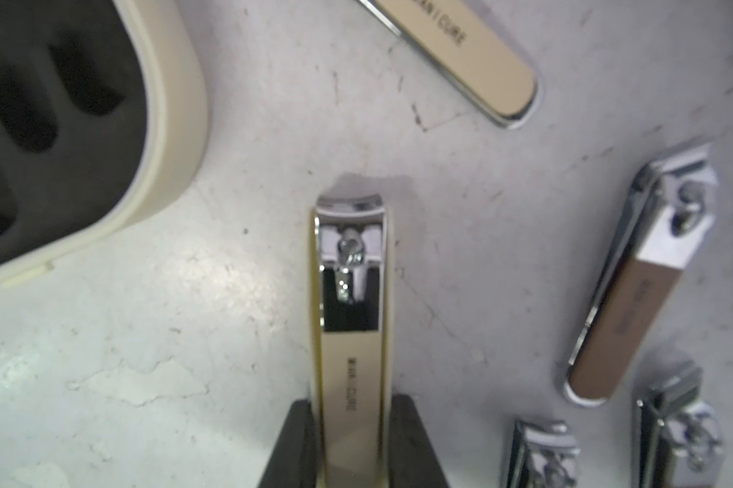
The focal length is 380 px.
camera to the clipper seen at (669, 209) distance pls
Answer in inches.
~2.9 in
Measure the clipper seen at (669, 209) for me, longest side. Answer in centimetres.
~5.9 cm
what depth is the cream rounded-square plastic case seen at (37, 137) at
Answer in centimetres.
~7.7 cm
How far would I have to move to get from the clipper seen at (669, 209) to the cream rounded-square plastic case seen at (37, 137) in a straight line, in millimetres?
~127 mm
